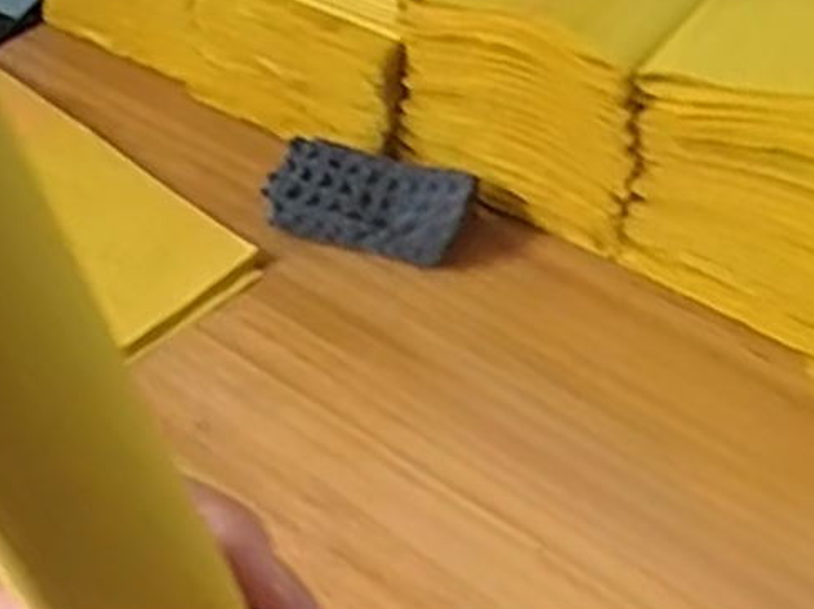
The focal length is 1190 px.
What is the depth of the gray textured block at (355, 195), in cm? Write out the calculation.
Edge pixels: (267, 177), (463, 224)
True size ≈ 10.7 cm
Apparent size = sqrt((463 - 267)^2 + (224 - 177)^2) = 202 px
Distance = focal length * true size / apparent size = 1190 * 10.7 / 202 = 63.0 cm
